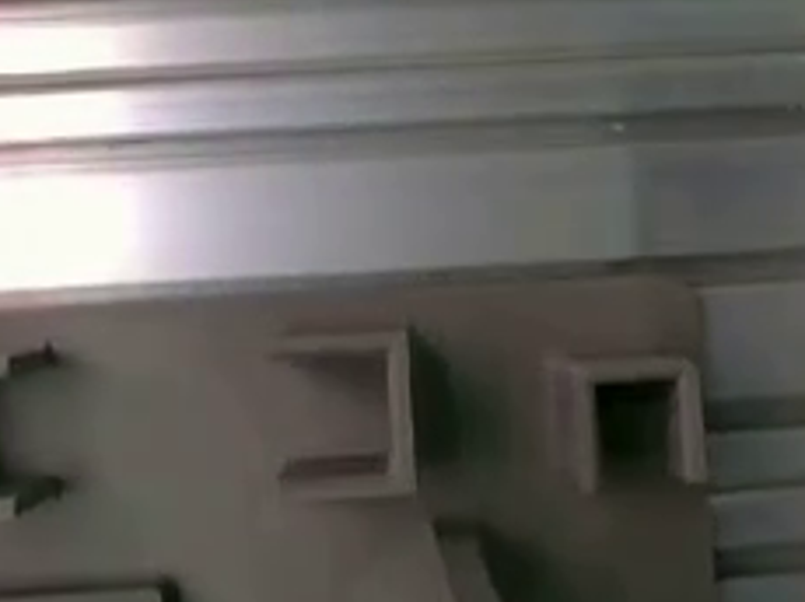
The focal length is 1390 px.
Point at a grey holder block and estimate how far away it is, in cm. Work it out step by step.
Pixel: (624, 411)
Opposite edges: (558, 426), (701, 416)
Size in pixels = √((701 − 558)² + (426 − 416)²) = 143 px
Real size ≈ 3.4 cm
Depth = focal length × real size ÷ size in pixels = 1390 × 3.4 ÷ 143 = 33.0 cm
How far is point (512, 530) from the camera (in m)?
0.364
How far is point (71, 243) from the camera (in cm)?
36.6
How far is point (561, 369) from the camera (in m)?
0.350
